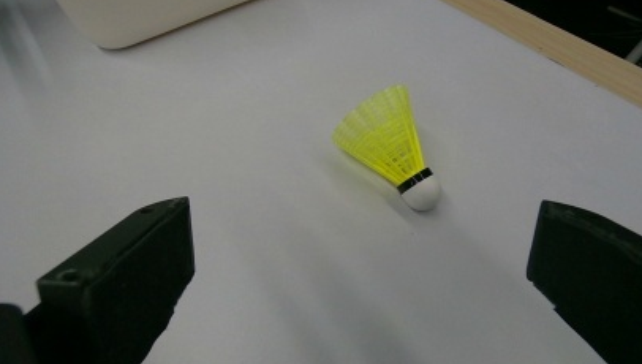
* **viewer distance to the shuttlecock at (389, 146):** 22.7 centimeters
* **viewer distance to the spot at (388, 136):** 22.6 centimeters
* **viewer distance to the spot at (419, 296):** 20.4 centimeters
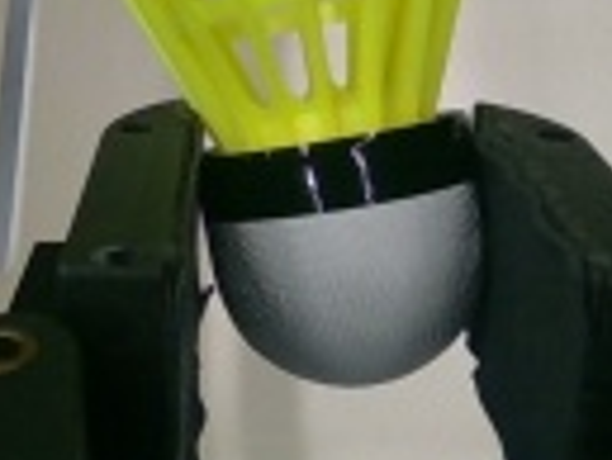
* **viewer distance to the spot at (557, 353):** 7.8 centimeters
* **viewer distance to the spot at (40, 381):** 6.5 centimeters
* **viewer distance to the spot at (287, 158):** 8.7 centimeters
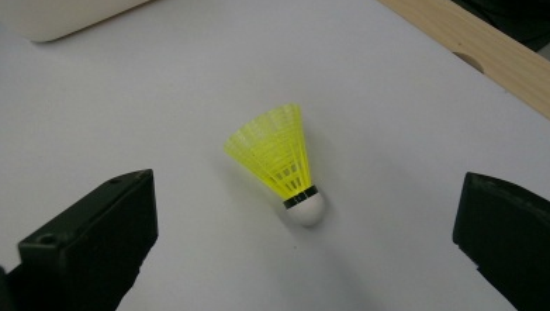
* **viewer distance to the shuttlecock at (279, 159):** 20.7 centimeters
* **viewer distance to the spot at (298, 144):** 21.2 centimeters
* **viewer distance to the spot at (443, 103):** 27.4 centimeters
